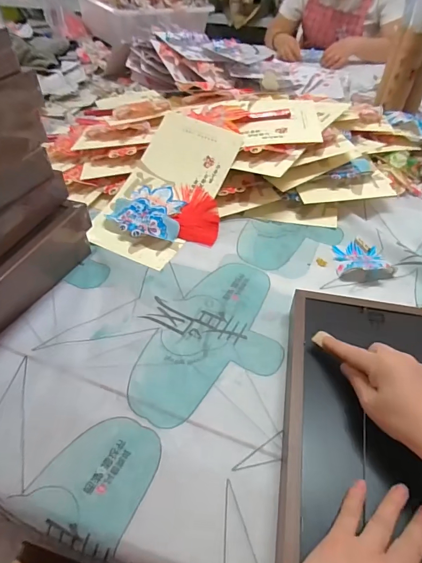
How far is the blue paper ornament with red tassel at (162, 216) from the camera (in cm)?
64.8
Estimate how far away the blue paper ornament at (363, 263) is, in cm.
58.7
